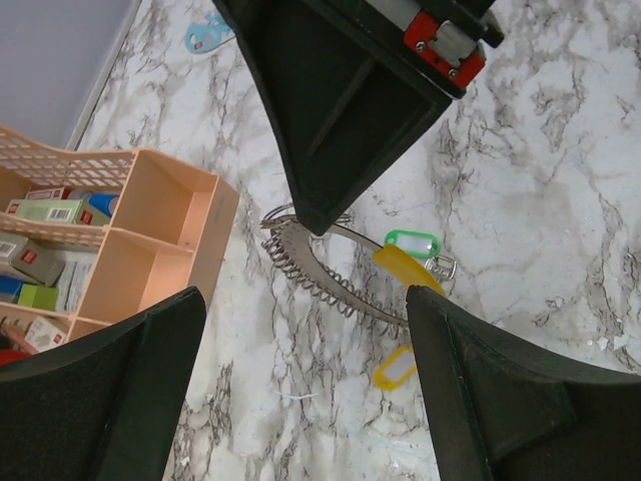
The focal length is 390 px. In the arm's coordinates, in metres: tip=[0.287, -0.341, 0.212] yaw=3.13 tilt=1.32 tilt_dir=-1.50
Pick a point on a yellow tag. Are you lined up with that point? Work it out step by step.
Yellow tag: pixel (399, 366)
Where the gripper would land, going straight down: (390, 362)
Error right in the picture ≈ 0.007 m
Error up in the picture ≈ -0.003 m
Picture right, in the arm's axes = (cos(yaw), sin(yaw)) = (cos(3.13), sin(3.13)) = (-1.000, 0.012)
Picture up, in the arm's axes = (-sin(yaw), cos(yaw)) = (-0.012, -1.000)
Move = error right · picture right + error up · picture up = 0.007 · (-1.000, 0.012) + (-0.003) · (-0.012, -1.000) = (-0.007, 0.003) m
Goal = tip + move = (0.287, -0.341) + (-0.007, 0.003) = (0.280, -0.338) m
Length of the move = √((-0.007)² + 0.003²) = 0.008 m
Lined up (within 0.02 m)? 0.008 < 0.02, so yes
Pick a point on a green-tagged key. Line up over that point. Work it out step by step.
Green-tagged key: pixel (419, 245)
Where the gripper would land, going straight down: (390, 362)
Error right in the picture ≈ 0.034 m
Error up in the picture ≈ 0.096 m
Picture right, in the arm's axes = (cos(yaw), sin(yaw)) = (cos(3.13), sin(3.13)) = (-1.000, 0.012)
Picture up, in the arm's axes = (-sin(yaw), cos(yaw)) = (-0.012, -1.000)
Move = error right · picture right + error up · picture up = 0.034 · (-1.000, 0.012) + 0.096 · (-0.012, -1.000) = (-0.035, -0.096) m
Goal = tip + move = (0.287, -0.341) + (-0.035, -0.096) = (0.252, -0.437) m
Length of the move = √((-0.035)² + (-0.096)²) = 0.102 m
Lined up already (within 0.02 m)? 0.102 ≥ 0.02, so no
